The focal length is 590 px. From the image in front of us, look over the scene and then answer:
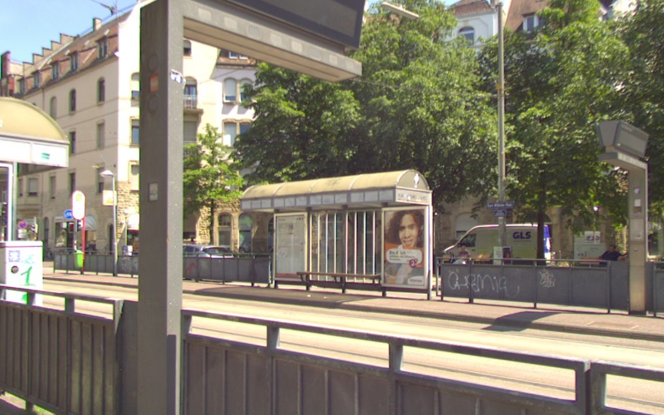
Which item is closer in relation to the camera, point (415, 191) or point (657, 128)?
point (415, 191)

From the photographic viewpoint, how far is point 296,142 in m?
29.6

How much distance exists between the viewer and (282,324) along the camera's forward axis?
10.6 m

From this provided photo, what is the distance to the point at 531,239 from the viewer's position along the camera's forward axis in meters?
30.7

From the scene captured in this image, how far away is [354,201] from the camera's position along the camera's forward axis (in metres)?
13.2

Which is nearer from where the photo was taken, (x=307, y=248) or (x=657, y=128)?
(x=307, y=248)

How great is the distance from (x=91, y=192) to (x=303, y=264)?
3574 cm

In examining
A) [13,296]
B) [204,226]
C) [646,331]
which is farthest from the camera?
[204,226]

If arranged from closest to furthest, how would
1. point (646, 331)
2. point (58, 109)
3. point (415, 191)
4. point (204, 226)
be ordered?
point (646, 331), point (415, 191), point (204, 226), point (58, 109)

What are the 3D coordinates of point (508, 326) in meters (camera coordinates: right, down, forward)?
(3.02, 1.99, 10.00)

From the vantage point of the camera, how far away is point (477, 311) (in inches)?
436

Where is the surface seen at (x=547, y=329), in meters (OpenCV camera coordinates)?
(3.55, 1.95, 9.62)

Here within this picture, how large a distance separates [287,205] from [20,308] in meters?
10.1

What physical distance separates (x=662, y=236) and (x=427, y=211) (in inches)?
1374

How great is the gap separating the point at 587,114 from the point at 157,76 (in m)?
18.7

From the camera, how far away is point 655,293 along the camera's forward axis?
10333 millimetres

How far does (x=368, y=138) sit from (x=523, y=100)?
759 cm

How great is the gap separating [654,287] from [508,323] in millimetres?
2753

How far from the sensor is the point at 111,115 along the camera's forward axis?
44.7 metres

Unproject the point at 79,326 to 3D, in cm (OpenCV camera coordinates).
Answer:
(-447, 204, 1029)

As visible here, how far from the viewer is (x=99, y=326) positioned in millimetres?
10290

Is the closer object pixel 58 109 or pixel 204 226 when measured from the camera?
pixel 204 226

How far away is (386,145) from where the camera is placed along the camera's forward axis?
23746 mm
